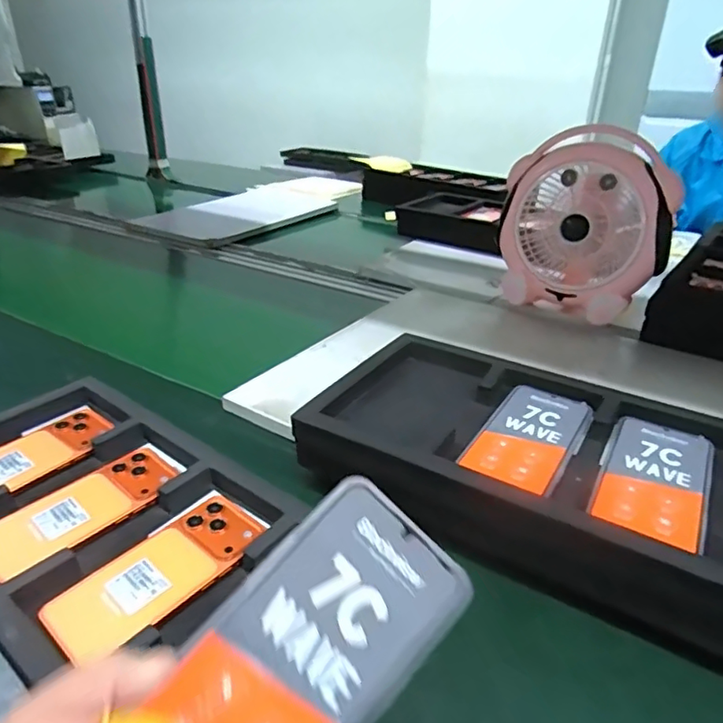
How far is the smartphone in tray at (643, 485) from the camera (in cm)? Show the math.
Edge pixels: (598, 471), (708, 502)
True span across the line of sight ≈ 9.4 cm
Span in pixels = √((708 - 598)² + (502 - 471)²) = 114 px
Focal length ≈ 560 px
Depth = focal length · true span / span in pixels = 560 · 9.4 / 114 = 46.2 cm
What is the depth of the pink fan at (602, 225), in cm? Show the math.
Edge pixels: (591, 124), (591, 324)
True span across the line of sight ≈ 31.0 cm
Span in pixels = 324 - 124 = 200 px
Depth = focal length · true span / span in pixels = 560 · 31.0 / 200 = 86.8 cm
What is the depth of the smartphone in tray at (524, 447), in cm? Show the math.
Edge pixels: (457, 463), (592, 410)
True span across the line of sight ≈ 13.2 cm
Span in pixels = √((592 - 457)² + (463 - 410)²) = 145 px
Depth = focal length · true span / span in pixels = 560 · 13.2 / 145 = 51.0 cm
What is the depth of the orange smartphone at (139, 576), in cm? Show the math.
Edge pixels: (56, 645), (252, 513)
True span across the line of sight ≈ 18.8 cm
Span in pixels = √((252 - 56)² + (645 - 513)²) = 236 px
Depth = focal length · true span / span in pixels = 560 · 18.8 / 236 = 44.6 cm
